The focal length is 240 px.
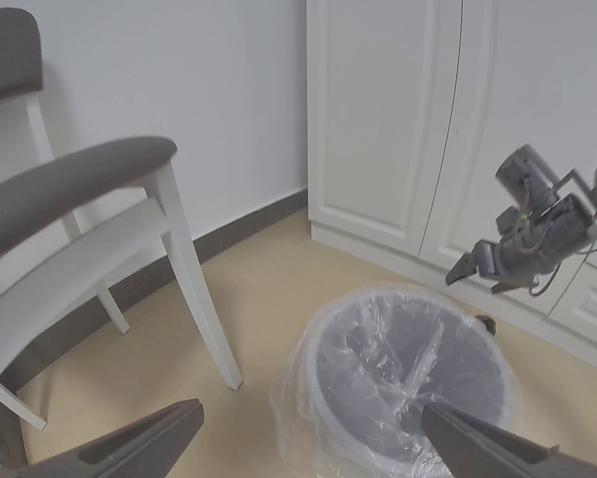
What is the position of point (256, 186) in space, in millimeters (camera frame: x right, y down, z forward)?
(-158, -203, 934)

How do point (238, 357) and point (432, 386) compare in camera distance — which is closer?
point (432, 386)

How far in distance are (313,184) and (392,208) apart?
0.276m

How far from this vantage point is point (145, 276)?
0.654 m

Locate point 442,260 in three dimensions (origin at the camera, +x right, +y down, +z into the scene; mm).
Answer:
(395, 46, 606)

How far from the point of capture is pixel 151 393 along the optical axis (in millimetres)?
399

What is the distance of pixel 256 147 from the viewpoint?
2.874 feet

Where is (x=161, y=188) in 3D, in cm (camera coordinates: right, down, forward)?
(-13.7, -5.5, 23.1)

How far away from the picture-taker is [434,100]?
1.573ft

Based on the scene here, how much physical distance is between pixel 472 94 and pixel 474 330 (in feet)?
1.601

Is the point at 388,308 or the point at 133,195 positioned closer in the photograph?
the point at 388,308

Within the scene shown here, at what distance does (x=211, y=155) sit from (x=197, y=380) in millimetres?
641

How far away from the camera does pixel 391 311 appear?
0.288 meters

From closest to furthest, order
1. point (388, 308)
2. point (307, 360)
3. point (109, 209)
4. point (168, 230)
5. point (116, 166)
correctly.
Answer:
point (116, 166) → point (307, 360) → point (168, 230) → point (388, 308) → point (109, 209)

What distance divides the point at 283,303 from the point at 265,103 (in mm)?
695

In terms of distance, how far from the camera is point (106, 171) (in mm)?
159

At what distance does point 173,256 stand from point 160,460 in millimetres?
248

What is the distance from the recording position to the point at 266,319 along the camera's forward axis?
0.586 meters

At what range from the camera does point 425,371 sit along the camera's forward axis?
0.868 ft

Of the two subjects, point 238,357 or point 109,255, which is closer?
point 109,255

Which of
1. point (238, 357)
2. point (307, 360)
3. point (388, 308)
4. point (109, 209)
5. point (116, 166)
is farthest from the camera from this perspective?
point (109, 209)

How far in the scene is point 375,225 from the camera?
0.714 m

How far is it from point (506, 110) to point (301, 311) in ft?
2.189
